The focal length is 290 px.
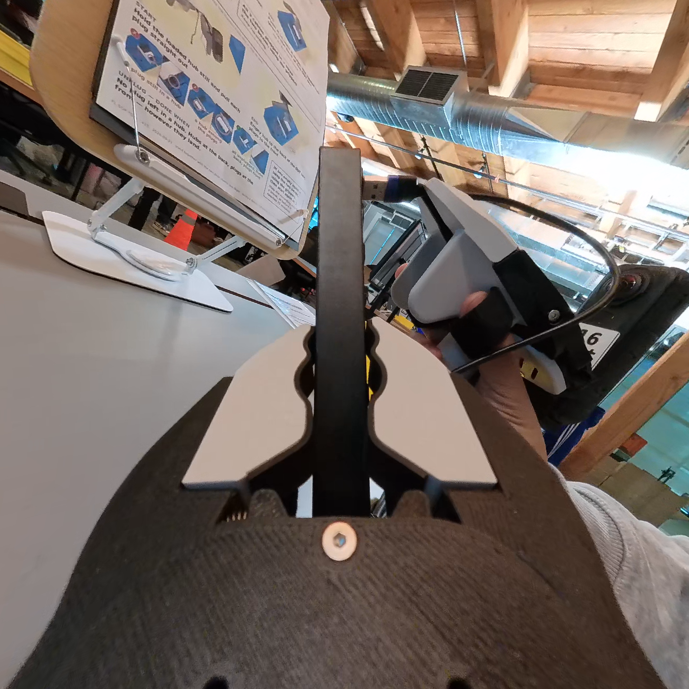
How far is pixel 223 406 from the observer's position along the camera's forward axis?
0.270 feet

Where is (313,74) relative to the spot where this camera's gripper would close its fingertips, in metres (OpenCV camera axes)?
(-0.050, -0.440, 0.336)

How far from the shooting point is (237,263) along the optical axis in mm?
4662

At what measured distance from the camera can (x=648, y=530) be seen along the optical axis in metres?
0.240

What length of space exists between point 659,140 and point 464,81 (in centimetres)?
162.9

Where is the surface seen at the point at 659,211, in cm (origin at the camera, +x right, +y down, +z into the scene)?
(242.0, -102.2, 222.2)

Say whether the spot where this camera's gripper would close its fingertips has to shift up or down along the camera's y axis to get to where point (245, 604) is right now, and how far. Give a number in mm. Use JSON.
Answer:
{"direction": "down", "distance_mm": 47}

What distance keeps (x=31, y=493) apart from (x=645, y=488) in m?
4.835

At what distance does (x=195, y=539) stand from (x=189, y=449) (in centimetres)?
2.4

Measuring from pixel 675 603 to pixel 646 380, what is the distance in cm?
279.6

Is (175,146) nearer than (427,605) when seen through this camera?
No

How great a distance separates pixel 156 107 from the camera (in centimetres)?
29.0

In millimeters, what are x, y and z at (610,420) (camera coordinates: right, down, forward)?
(2035, 584, 2214)

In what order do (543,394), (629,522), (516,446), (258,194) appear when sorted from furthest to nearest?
(258,194), (629,522), (543,394), (516,446)

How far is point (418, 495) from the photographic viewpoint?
0.060 meters

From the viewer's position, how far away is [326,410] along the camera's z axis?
110 mm

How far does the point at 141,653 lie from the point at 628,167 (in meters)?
3.127

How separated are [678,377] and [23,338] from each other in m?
3.221

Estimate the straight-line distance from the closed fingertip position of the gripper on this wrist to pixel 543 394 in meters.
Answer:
0.151

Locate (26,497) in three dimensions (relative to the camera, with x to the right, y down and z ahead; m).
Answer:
(-0.143, 0.069, 0.130)

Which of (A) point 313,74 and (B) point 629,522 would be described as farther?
(A) point 313,74

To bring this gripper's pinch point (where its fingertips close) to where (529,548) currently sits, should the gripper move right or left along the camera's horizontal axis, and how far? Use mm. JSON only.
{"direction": "right", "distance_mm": 35}

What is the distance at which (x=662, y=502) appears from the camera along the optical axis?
309.9 centimetres

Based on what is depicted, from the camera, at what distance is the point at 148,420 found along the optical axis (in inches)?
8.03

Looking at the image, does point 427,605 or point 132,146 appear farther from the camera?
point 132,146

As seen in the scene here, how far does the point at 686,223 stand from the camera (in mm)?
2148

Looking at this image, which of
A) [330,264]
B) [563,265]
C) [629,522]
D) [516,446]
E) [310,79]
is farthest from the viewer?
[563,265]
